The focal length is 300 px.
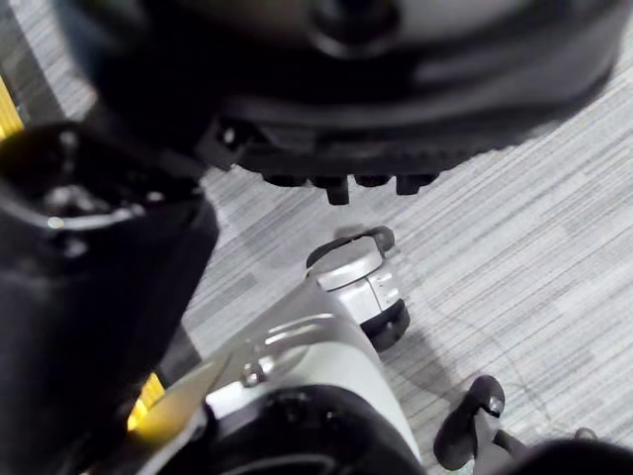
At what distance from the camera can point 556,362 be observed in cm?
62.0

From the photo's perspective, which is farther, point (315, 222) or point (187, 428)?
point (315, 222)

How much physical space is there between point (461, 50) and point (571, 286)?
737 mm

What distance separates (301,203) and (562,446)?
0.636 metres

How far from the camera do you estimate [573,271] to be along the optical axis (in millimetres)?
610

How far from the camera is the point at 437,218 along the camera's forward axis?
636mm

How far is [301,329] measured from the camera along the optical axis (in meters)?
0.174

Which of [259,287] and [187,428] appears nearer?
[187,428]

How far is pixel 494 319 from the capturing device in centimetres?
63.0

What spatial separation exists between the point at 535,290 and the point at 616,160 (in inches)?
11.97

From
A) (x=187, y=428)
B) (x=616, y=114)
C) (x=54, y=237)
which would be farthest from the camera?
(x=616, y=114)

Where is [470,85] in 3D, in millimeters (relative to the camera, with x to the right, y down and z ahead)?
(33, -35, 67)

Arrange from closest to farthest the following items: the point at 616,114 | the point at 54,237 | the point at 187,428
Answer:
the point at 54,237 → the point at 187,428 → the point at 616,114

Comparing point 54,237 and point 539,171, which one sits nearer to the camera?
point 54,237

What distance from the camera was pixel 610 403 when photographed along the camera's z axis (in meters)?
0.609

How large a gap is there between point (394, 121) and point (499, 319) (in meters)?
0.688

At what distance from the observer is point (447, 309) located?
64.0cm

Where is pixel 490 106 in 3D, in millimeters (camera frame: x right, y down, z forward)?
(40, -32, 72)

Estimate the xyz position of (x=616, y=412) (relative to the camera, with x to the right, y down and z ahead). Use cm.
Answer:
(60.5, 34.9, 60.7)

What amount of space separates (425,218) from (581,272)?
1.064 ft

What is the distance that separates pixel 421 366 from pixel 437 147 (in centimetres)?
66.7

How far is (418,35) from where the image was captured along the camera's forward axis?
59mm

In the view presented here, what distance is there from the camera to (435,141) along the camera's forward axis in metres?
0.074
